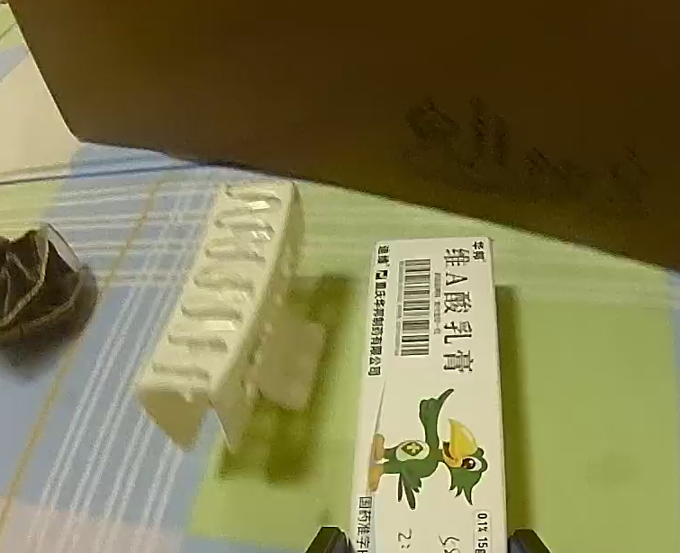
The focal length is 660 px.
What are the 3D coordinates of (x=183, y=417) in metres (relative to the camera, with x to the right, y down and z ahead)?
(-0.044, 0.038, 0.183)

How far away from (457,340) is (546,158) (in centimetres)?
8.9

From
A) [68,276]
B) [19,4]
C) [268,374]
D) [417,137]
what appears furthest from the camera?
[19,4]

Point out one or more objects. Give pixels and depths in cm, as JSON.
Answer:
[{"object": "white ointment box", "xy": [433, 411], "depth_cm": 15.2}, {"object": "white ribbed plastic holder", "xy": [231, 328], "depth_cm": 18.9}, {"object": "brown open carton", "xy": [429, 59], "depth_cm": 21.4}]

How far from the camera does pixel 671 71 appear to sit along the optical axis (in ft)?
0.560

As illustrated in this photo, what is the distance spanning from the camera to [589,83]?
7.46 inches

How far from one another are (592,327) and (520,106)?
0.256 feet

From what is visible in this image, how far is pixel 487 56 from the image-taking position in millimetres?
202

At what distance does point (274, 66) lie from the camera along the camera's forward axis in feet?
0.823

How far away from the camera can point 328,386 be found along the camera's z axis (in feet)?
0.726

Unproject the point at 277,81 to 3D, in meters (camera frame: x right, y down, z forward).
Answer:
(-0.025, -0.076, 0.256)

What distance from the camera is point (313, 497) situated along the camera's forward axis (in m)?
0.195

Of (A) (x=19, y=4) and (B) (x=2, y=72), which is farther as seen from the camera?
(B) (x=2, y=72)

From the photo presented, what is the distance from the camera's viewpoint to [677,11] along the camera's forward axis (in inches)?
6.13

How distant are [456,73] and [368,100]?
39 mm

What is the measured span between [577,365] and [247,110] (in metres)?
0.168

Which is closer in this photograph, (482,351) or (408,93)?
(482,351)

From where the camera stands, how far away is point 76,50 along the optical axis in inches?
11.89
